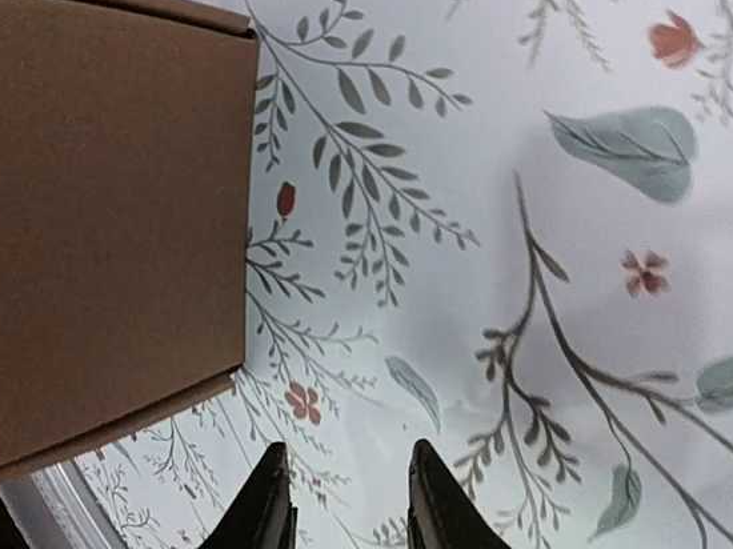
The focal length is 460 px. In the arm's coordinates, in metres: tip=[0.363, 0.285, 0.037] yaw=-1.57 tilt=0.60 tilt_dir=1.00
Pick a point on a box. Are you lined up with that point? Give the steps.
Box: pixel (84, 105)
Going straight down, the gripper lands at: (398, 408)
Error right in the picture ≈ -0.045 m
Error up in the picture ≈ 0.080 m
Picture right, in the arm's axes = (cos(yaw), sin(yaw)) = (cos(-1.57), sin(-1.57)) = (0.001, -1.000)
Picture up, in the arm's axes = (-sin(yaw), cos(yaw)) = (1.000, 0.001)
Move = error right * picture right + error up * picture up = -0.045 * (0.001, -1.000) + 0.080 * (1.000, 0.001) = (0.080, 0.045) m
Target = tip + move = (0.363, 0.285) + (0.080, 0.045) = (0.443, 0.330) m
Length of the move = sqrt(0.080^2 + 0.045^2) = 0.092 m
Lined up (within 0.02 m)? 0.092 >= 0.02, so no
